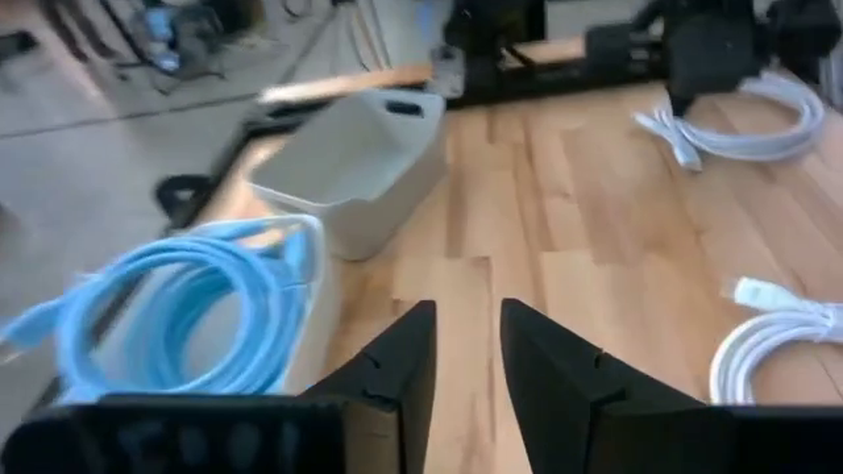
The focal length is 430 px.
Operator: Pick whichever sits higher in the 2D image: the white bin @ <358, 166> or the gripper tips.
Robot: the white bin @ <358, 166>
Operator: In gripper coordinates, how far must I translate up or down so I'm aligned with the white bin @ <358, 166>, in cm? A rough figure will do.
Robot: 4 down
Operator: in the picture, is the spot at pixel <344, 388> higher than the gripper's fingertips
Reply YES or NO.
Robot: NO
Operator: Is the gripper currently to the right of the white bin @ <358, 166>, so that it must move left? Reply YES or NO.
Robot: YES
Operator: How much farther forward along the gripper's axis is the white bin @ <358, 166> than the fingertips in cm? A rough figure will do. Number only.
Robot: 44
